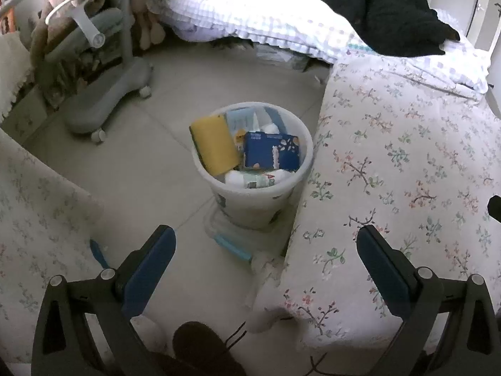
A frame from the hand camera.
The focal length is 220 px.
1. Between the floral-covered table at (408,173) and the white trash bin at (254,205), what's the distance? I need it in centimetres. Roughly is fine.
24cm
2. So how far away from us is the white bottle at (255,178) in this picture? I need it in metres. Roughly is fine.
0.33m
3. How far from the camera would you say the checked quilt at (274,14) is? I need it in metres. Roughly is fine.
0.65m
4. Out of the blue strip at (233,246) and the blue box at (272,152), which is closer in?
The blue box
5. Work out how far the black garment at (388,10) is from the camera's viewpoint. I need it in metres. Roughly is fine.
0.44m
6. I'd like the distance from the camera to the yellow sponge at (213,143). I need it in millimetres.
313mm
